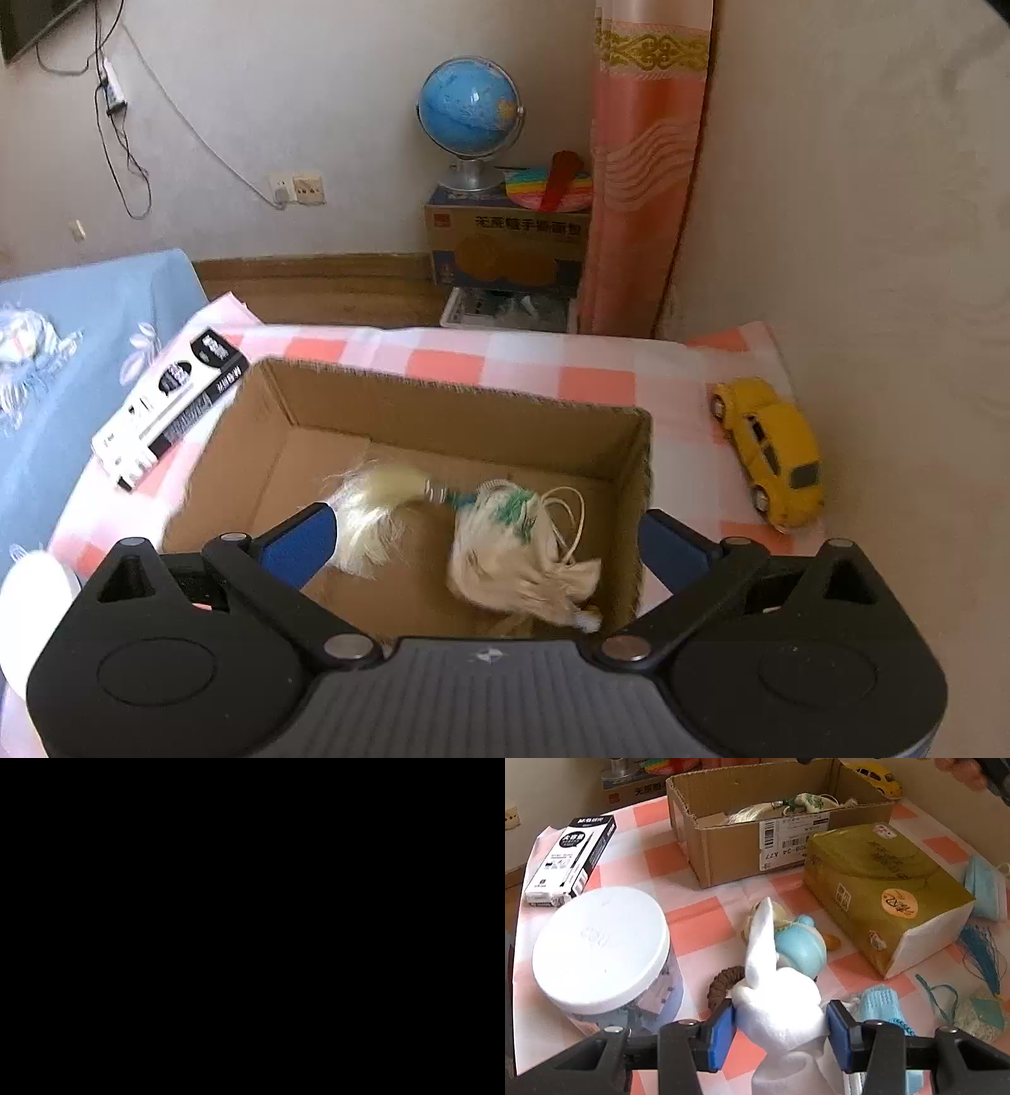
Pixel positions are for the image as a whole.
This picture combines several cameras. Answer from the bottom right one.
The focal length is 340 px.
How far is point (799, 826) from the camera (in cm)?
31.9
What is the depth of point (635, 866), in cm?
35.2
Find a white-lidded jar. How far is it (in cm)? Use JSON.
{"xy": [602, 944], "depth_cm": 19.2}
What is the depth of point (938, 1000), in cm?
25.5
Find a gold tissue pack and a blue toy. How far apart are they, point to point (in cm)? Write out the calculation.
Gold tissue pack: pixel (882, 894), depth ≈ 24.8 cm
Blue toy: pixel (802, 946), depth ≈ 23.2 cm
Difference in the image plane ≈ 7.2 cm
Depth difference = 24.8 − 23.2 = 1.6 cm
Distance = √(difference in the image plane² + depth difference²) = √(7.2² + 1.6²) = 7.4 cm
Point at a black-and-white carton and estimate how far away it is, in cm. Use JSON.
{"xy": [570, 859], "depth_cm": 32.6}
